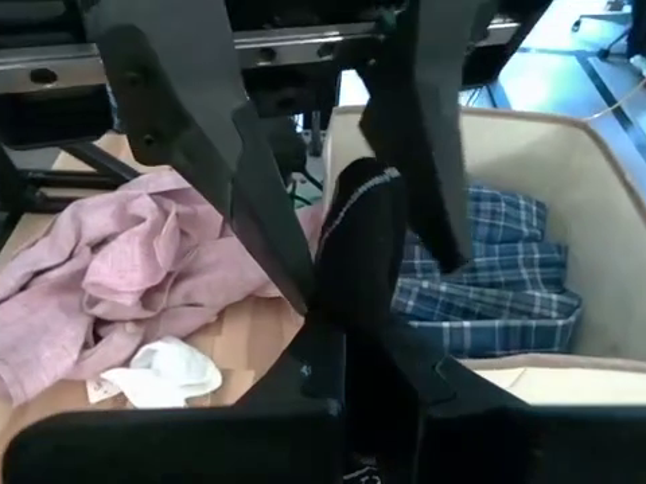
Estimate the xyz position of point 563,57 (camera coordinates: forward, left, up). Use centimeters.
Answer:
(285.6, -157.9, 121.7)

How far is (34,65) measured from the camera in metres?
0.11

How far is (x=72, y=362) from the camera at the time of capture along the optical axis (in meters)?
0.43

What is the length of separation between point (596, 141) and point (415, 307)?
0.26 m

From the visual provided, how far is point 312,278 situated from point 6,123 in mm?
102

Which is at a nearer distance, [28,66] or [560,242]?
[28,66]

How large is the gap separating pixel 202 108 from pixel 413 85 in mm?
57

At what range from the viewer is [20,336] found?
41.6cm

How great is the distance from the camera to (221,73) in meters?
0.10

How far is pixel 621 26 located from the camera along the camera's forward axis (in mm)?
3061

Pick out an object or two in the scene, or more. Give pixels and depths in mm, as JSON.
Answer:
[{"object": "blue plaid shirt", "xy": [493, 269], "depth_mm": 448}]

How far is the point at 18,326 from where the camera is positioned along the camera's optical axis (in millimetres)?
426

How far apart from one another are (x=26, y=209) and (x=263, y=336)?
40.5 cm

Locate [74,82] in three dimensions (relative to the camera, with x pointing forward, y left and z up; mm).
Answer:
(118, 68, 44)

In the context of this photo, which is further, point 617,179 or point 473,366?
point 617,179

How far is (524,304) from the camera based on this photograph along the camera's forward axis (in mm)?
433

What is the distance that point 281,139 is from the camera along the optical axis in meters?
0.52

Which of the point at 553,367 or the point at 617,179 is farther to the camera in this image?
the point at 617,179
